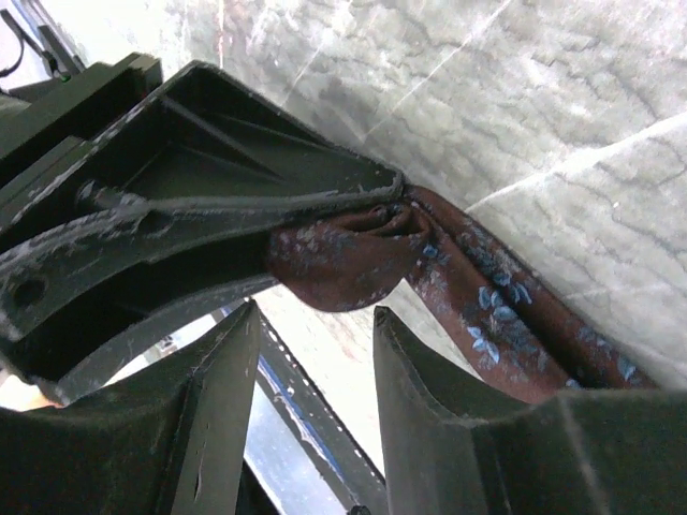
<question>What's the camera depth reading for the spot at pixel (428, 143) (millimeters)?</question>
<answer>about 145 mm</answer>
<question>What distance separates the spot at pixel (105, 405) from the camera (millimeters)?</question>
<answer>about 67 mm</answer>
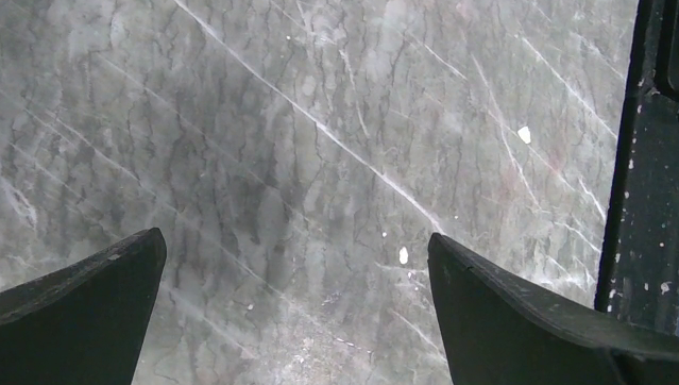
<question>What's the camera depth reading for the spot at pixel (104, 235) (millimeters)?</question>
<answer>about 188 mm</answer>
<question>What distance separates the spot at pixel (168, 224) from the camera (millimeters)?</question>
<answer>about 198 mm</answer>
